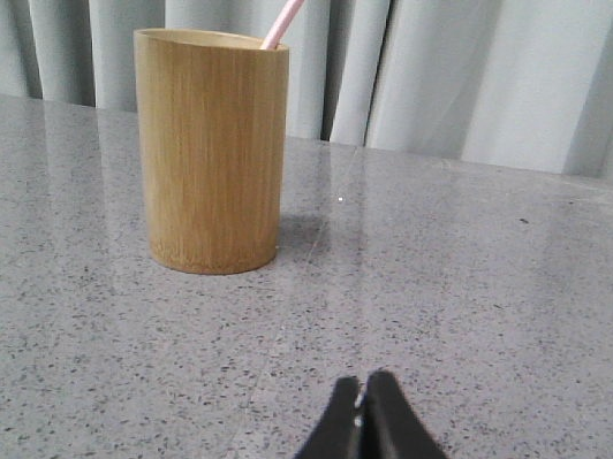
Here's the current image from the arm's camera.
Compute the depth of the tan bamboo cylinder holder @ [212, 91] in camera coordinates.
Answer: ~28.8 centimetres.
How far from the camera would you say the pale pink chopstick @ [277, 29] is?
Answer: ~33.0 centimetres.
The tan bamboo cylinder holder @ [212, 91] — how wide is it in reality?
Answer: ~7.7 centimetres.
